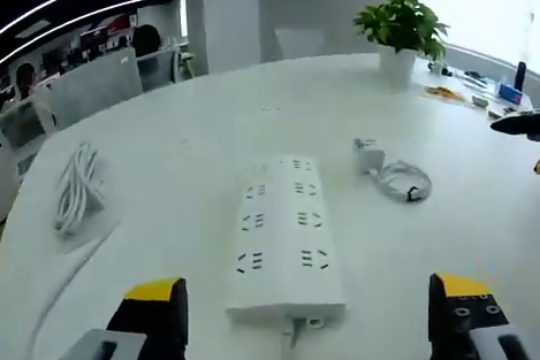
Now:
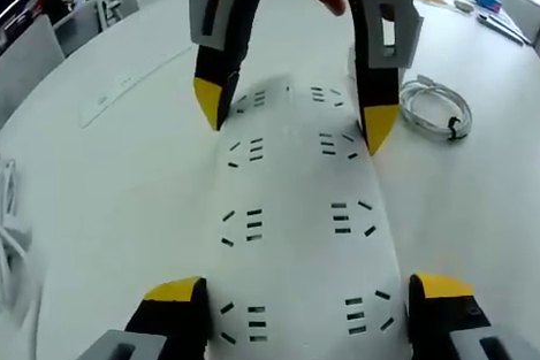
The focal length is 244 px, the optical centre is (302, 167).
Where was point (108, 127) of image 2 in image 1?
[185, 158]
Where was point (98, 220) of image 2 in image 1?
[170, 206]
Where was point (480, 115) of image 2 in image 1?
[444, 188]
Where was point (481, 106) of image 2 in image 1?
[449, 182]
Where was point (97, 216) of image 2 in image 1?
[169, 204]
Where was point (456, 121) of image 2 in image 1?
[414, 189]
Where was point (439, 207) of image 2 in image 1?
[383, 236]
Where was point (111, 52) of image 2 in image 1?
[186, 105]
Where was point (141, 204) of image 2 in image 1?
[203, 204]
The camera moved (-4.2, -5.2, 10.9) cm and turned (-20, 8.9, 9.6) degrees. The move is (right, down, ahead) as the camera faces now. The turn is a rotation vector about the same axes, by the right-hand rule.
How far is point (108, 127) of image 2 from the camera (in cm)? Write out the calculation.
In image 1: (185, 158)
Lens distortion: too large to triangulate
Estimated depth: about 19.9 cm
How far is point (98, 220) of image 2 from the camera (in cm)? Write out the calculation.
In image 1: (170, 206)
Lens distortion: too large to triangulate
Estimated depth: about 13.7 cm
